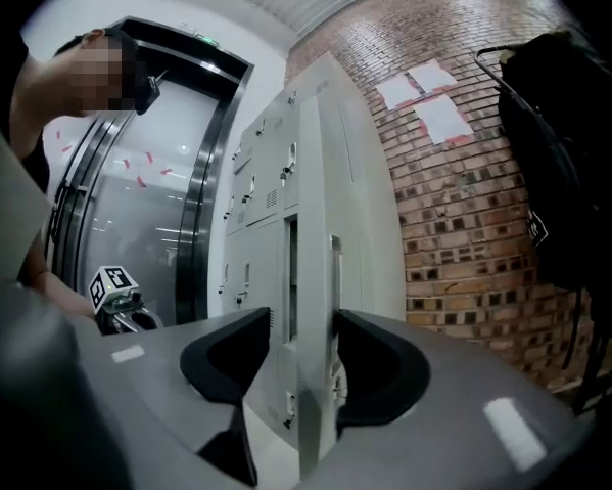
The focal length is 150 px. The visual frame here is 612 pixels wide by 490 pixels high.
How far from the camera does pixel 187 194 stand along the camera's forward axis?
0.93 meters

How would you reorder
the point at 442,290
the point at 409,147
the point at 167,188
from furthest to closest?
the point at 167,188, the point at 409,147, the point at 442,290

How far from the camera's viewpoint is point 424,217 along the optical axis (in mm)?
554

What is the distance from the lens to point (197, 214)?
0.95 meters

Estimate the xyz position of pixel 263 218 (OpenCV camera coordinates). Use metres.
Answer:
(-0.177, -0.109, 0.615)

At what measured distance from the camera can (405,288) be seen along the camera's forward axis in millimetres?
570

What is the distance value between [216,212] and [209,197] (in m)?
0.11

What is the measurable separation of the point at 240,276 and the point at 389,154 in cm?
96.9

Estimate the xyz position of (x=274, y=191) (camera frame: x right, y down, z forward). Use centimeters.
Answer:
(-12.5, -21.0, 58.2)

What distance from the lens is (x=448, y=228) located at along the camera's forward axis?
0.48 metres

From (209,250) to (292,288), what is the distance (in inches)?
26.18

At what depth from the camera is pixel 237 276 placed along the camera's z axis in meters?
0.72

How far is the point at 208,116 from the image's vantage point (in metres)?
1.07

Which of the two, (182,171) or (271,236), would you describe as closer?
(271,236)

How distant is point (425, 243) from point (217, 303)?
3.713 ft

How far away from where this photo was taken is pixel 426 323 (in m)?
0.50

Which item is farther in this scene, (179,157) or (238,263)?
(179,157)
